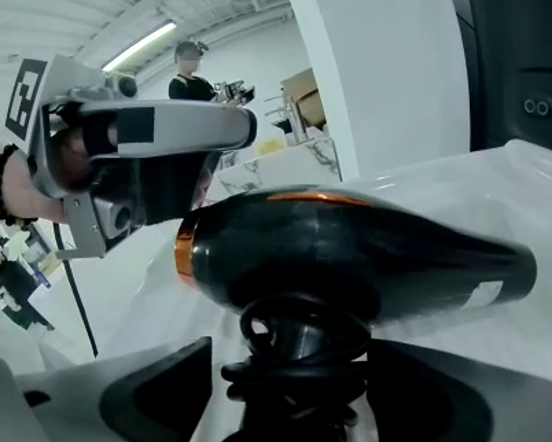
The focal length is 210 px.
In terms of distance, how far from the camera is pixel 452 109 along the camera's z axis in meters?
0.280

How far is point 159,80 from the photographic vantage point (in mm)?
3282

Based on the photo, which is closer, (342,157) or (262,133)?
(342,157)

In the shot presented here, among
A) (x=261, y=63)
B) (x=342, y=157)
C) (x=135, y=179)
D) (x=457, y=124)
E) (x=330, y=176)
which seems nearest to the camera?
(x=135, y=179)

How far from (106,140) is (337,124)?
40.3 centimetres

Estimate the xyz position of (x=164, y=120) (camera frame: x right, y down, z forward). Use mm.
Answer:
(-58, -53, 98)

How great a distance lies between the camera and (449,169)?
0.603 ft

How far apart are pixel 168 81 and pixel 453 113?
4.455 metres

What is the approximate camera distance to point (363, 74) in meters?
0.275

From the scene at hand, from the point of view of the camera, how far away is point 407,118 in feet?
0.985

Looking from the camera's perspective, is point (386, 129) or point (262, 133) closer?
point (386, 129)

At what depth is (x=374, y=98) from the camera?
0.953 ft

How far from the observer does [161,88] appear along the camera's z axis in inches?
130.68

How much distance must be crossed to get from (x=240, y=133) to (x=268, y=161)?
41.9 cm

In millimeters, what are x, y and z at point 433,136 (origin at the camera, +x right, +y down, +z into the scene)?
(279, -159, 308)

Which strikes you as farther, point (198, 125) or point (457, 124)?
point (457, 124)

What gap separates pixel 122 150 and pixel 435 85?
0.433 m

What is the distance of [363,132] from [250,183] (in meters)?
0.314

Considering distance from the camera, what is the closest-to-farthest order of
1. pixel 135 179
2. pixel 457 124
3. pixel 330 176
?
pixel 135 179 → pixel 457 124 → pixel 330 176

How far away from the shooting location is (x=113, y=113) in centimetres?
9.3

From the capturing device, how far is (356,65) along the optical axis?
0.882 ft

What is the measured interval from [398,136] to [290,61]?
143.02 inches

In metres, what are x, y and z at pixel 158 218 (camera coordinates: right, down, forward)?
(-0.099, -0.003, 0.164)
